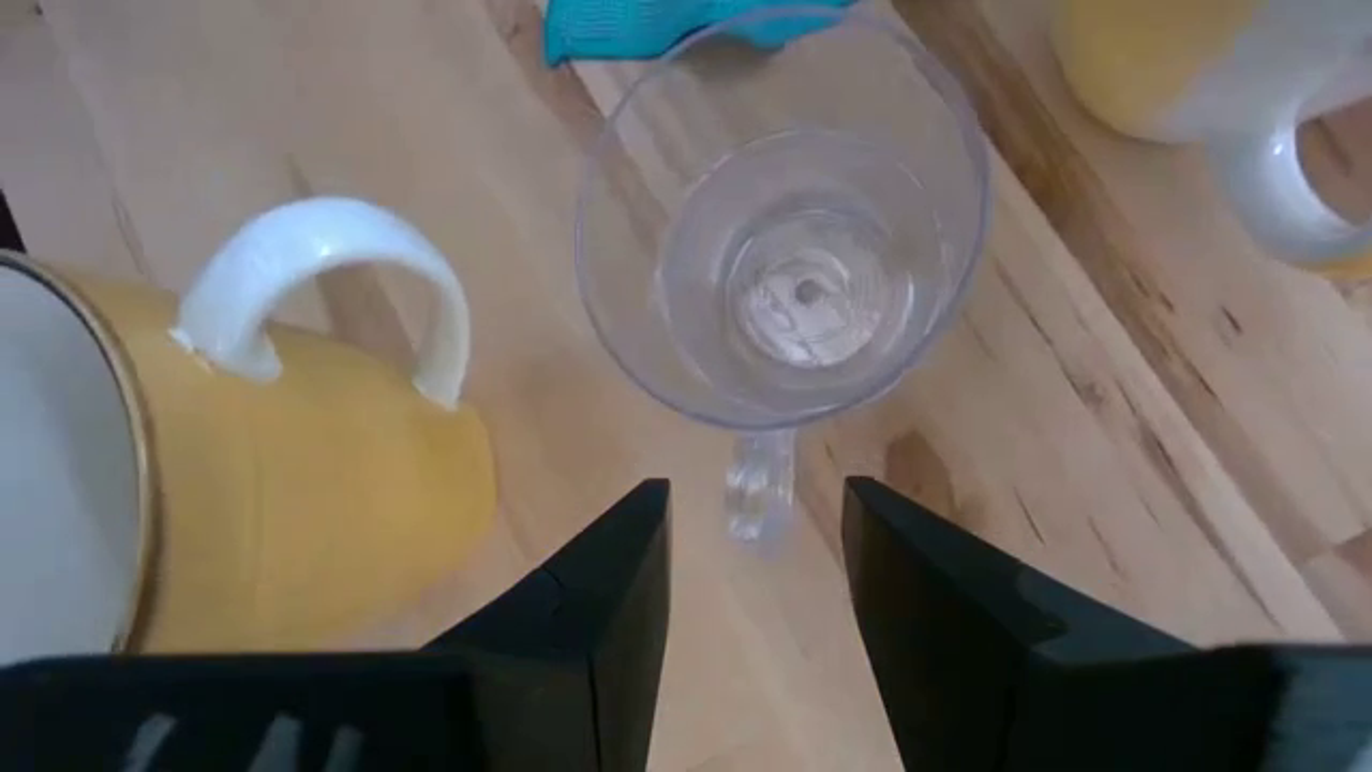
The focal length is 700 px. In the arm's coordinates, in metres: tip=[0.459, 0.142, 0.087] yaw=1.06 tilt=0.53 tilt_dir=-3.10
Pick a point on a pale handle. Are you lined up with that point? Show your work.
Pale handle: at (759, 483)
Spot straight below the gripper: (833, 480)
Error right in the image ≈ -0.021 m
Error up in the image ≈ -0.001 m
Image right, in the arm's axes = (cos(yaw), sin(yaw)) = (cos(1.06), sin(1.06)) = (0.489, 0.872)
Image up, in the arm's axes = (-sin(yaw), cos(yaw)) = (-0.872, 0.489)
Move = error right · image right + error up · image up = -0.021 · (0.489, 0.872) + (-0.001) · (-0.872, 0.489) = (-0.009, -0.019) m
New position = tip + move = (0.459, 0.142) + (-0.009, -0.019) = (0.450, 0.123) m
Distance to move = √((-0.009)² + (-0.019)²) = 0.021 m
Lined up (within 0.02 m)? 0.021 ≥ 0.02, so no
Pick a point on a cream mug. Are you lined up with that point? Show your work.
Cream mug: at (249, 481)
Spot straight below the gripper: (833, 480)
Error right in the image ≈ -0.094 m
Error up in the image ≈ 0.002 m
Image right, in the arm's axes = (cos(yaw), sin(yaw)) = (cos(1.06), sin(1.06)) = (0.489, 0.872)
Image up, in the arm's axes = (-sin(yaw), cos(yaw)) = (-0.872, 0.489)
Move = error right · image right + error up · image up = -0.094 · (0.489, 0.872) + 0.002 · (-0.872, 0.489) = (-0.048, -0.081) m
New position = tip + move = (0.459, 0.142) + (-0.048, -0.081) = (0.411, 0.061) m
Distance to move = √((-0.048)² + (-0.081)²) = 0.094 m
Lined up (within 0.02 m)? 0.094 ≥ 0.02, so no
